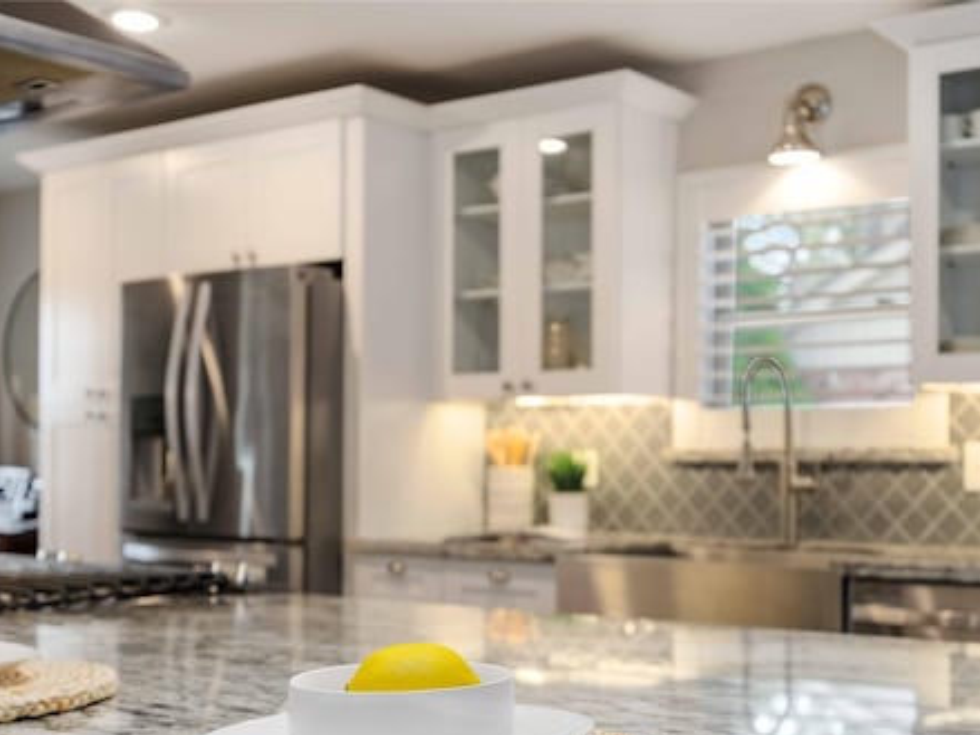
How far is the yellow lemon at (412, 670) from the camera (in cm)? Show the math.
Edges: (348, 679), (479, 679)
True size: about 8.4 cm
Apparent size = 479 - 348 = 131 px
Focal length: about 1340 px
Distance = focal length * true size / apparent size = 1340 * 8.4 / 131 = 85.9 cm
